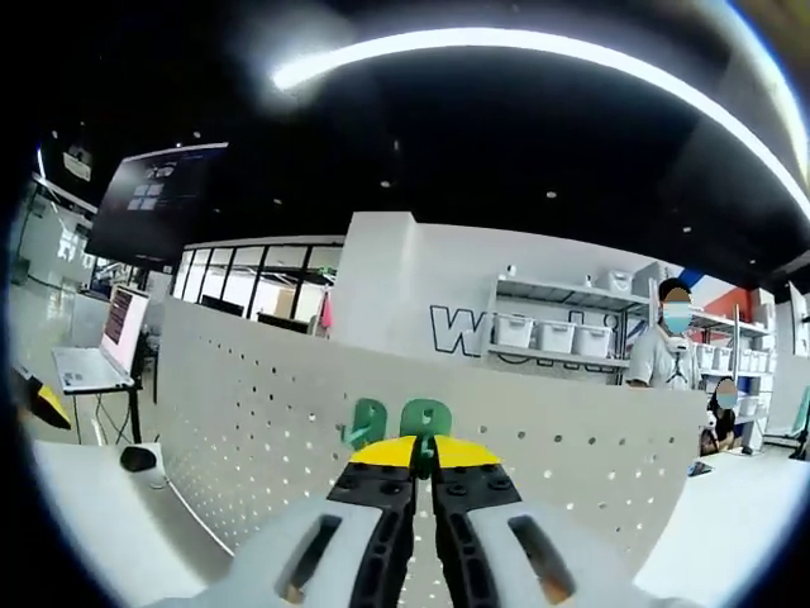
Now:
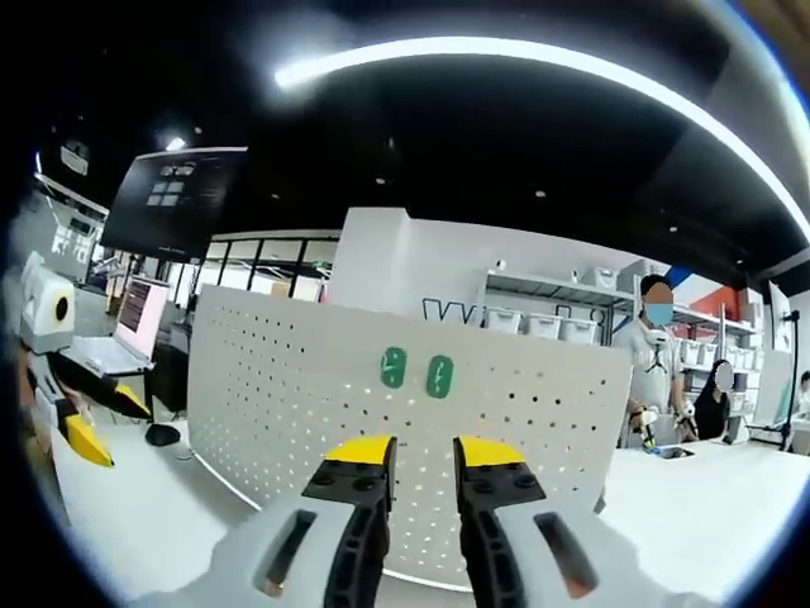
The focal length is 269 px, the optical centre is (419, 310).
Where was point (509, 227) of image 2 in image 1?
[519, 230]
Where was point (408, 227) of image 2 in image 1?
[414, 232]
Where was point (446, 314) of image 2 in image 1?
[454, 322]
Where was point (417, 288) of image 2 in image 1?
[424, 295]
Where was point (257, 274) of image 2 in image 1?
[263, 280]
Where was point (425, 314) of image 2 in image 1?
[433, 322]
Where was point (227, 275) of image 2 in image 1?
[232, 281]
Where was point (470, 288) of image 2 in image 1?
[480, 294]
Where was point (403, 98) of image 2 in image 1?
[405, 96]
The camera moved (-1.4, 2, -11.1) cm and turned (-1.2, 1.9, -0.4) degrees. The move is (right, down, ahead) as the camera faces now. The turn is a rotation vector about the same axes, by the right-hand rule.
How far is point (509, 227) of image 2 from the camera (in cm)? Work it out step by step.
Match in image 1: (519, 230)
Lens distortion: small
Without the rotation = (519, 230) rotated by (1.2, -1.9, 0.4) degrees = (510, 225)
Disparity in y = 225 - 227 = -2 px, too small to triangulate
Depth by eye: about 294.8 cm
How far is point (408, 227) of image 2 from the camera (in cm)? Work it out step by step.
Match in image 1: (414, 232)
Lens distortion: small
Without the rotation = (414, 232) rotated by (1.2, -1.9, 0.4) degrees = (406, 226)
Disparity in x = 406 - 408 = -2 px, too small to triangulate
Depth by eye: about 307.8 cm
